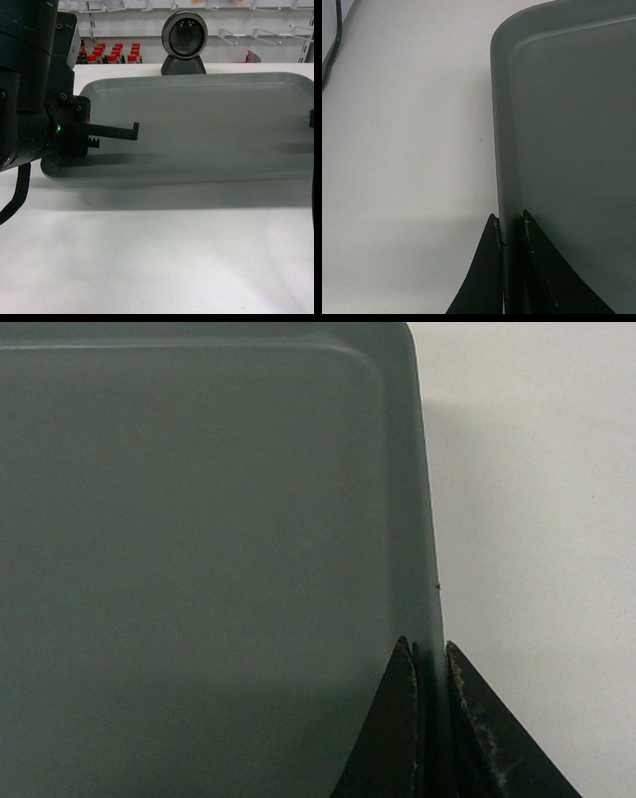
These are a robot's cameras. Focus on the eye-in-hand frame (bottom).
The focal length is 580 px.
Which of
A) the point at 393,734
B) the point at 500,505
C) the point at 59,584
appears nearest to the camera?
the point at 393,734

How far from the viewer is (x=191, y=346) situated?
6.81 inches

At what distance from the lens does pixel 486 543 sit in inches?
7.18

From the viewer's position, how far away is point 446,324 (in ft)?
0.90

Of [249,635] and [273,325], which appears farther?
[273,325]

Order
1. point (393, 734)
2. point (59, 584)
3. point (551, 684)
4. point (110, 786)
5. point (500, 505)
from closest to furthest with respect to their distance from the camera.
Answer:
point (393, 734) < point (110, 786) < point (59, 584) < point (551, 684) < point (500, 505)

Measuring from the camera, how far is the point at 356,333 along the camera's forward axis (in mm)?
163

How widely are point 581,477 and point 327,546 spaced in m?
0.12

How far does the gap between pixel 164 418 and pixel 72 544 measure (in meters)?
0.05

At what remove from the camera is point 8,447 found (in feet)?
0.51

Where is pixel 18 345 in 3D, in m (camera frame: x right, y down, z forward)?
(-0.091, -0.066, 0.178)

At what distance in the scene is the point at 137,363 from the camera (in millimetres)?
173

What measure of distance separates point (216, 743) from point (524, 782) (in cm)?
5.8

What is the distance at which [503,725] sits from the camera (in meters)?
0.08

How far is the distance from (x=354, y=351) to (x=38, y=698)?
0.394ft

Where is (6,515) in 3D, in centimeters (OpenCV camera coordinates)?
(-7.3, -1.1, 14.1)

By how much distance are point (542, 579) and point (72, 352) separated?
161mm

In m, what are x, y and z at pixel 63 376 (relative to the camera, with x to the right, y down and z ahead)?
(-0.075, -0.054, 0.172)

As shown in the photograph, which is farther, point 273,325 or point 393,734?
point 273,325

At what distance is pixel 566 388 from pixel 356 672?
0.19 metres

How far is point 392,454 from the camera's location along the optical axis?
0.14 m

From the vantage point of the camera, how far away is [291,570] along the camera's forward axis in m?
0.13

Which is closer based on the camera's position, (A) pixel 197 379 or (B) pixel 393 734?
(B) pixel 393 734
